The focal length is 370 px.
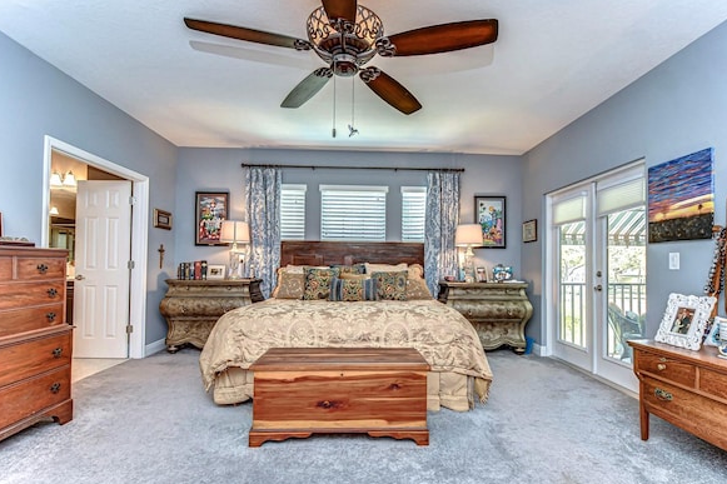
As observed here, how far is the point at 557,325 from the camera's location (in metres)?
4.64

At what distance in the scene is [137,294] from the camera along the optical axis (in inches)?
179

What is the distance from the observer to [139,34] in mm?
2711

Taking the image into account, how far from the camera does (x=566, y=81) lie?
3291 millimetres

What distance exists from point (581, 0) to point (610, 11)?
26 cm

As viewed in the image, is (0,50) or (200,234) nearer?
(0,50)

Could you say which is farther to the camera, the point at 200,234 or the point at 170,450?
the point at 200,234

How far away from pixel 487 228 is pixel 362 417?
12.5ft

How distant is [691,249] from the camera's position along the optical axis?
8.86 feet

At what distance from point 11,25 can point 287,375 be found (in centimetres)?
309

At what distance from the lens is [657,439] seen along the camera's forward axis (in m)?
2.42

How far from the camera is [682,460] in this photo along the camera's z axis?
2.15 meters

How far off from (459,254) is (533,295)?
3.70ft

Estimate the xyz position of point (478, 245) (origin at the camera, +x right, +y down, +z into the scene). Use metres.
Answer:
(1.60, 0.05, 5.11)

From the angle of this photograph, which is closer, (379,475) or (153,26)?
(379,475)

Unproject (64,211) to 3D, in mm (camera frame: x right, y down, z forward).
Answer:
(-4882, -489, 6145)

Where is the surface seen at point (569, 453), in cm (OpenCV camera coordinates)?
(126, 129, 224)

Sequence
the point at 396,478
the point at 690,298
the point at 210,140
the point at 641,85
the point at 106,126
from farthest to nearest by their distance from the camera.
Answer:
the point at 210,140 → the point at 106,126 → the point at 641,85 → the point at 690,298 → the point at 396,478

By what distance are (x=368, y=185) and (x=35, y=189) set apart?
3618 mm

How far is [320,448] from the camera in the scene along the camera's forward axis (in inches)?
90.4

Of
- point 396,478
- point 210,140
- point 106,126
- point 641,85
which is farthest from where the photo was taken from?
point 210,140

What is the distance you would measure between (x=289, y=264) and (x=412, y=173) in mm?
2215

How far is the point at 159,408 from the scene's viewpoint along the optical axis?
2938 millimetres
